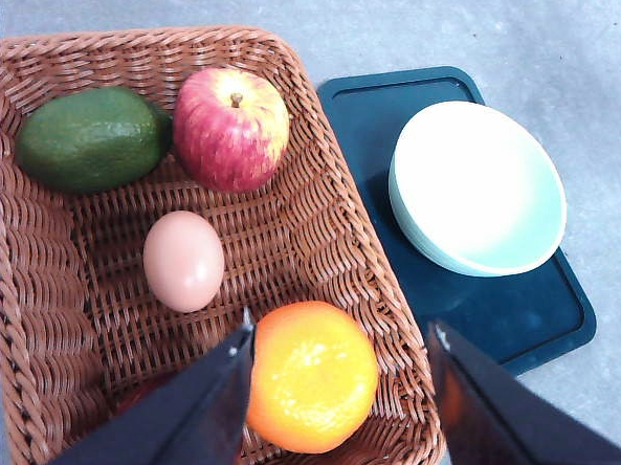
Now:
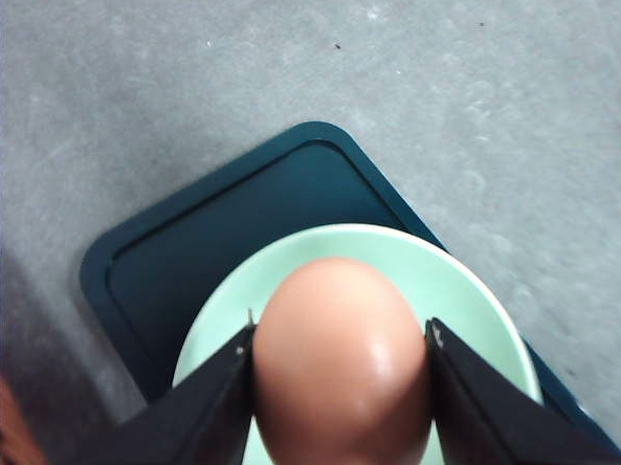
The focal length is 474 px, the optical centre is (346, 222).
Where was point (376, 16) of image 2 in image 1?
[500, 26]
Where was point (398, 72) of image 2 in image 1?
[506, 62]
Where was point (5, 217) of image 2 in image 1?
hidden
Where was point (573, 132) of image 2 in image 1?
[599, 134]
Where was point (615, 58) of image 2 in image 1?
out of view
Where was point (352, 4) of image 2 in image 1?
[487, 14]
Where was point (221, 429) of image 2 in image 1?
on the gripper
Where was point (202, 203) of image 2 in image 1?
[385, 86]
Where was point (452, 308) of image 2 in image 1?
[528, 173]
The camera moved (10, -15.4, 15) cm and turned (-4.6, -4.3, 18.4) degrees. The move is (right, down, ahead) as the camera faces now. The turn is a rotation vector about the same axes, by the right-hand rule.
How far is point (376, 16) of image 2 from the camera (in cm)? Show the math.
Same point in image 1: (500, 26)
Lens distortion: small
Without the rotation = (500, 26) rotated by (4.6, 4.3, -18.4) degrees = (466, -73)
Shift in x = 466 − 376 = 90 px
Pixels from centre = 466 − 346 = 120 px
Depth = (focal length × move right − pixels from centre × move ahead) / shift = (474 × 10 − 120 × 15) / 90 = (4740 − 1800) / 90 = 2940 / 90 = 32.7 cm
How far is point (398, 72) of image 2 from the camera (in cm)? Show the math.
Same point in image 1: (506, 62)
Lens distortion: small
Without the rotation = (506, 62) rotated by (4.6, 4.3, -18.4) degrees = (483, -37)
Shift in y = -37 − 72 = -109 px
Pixels from centre = -37 − 222 = -259 px
Depth = (focal length × move down − pixels from centre × move ahead) / shift = (474 × (-15.4) − (-259) × 15) / (-109) = (-7299.6 − (-3885)) / (-109) = -3414.6 / (-109) = 31.3 cm
